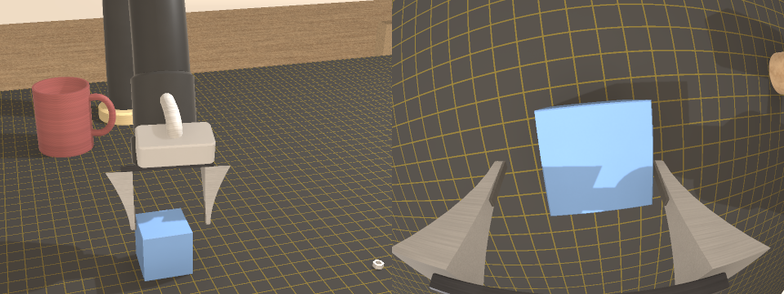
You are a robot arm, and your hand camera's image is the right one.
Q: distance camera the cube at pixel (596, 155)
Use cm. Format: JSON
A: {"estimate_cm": 8.8}
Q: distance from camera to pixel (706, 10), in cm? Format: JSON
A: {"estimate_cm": 12.0}
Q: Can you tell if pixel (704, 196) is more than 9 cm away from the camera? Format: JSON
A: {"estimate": true}
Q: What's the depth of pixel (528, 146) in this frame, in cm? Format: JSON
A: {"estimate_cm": 13.6}
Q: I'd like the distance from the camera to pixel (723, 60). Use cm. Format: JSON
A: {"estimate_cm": 13.0}
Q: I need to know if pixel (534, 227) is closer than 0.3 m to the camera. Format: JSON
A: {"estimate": true}
